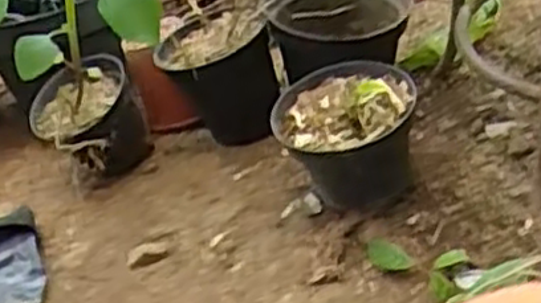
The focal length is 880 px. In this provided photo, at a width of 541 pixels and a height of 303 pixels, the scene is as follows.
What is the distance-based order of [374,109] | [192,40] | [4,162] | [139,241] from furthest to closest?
[4,162] > [192,40] > [139,241] > [374,109]

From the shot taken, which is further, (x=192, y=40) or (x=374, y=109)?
(x=192, y=40)

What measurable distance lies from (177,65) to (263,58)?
4.03 inches

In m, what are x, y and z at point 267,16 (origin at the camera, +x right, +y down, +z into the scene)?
(-0.004, -0.159, 1.042)

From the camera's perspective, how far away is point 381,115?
0.870 metres

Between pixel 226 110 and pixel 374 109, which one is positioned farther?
pixel 226 110

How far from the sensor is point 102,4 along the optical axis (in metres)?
0.882

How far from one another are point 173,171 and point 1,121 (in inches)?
14.65

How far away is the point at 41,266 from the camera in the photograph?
95.8 cm

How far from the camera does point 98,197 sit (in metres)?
1.062

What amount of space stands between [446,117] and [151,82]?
35.6 cm

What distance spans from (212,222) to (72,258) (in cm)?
15.4

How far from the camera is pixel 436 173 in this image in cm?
92.8

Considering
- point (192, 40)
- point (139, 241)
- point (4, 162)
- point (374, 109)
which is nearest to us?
point (374, 109)

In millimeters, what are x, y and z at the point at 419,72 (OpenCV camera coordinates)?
(184, -98, 1081)

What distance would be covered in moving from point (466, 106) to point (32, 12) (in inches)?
21.73

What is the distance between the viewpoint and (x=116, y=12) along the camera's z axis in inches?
33.73

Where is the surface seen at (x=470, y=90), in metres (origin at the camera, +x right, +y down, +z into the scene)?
(0.240, -0.073, 1.047)

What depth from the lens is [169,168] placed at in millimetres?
1060

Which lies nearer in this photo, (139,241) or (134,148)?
(139,241)

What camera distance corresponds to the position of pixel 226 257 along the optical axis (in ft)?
3.022

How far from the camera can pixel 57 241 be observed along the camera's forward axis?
100.7 cm

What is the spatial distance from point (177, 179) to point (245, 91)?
135mm
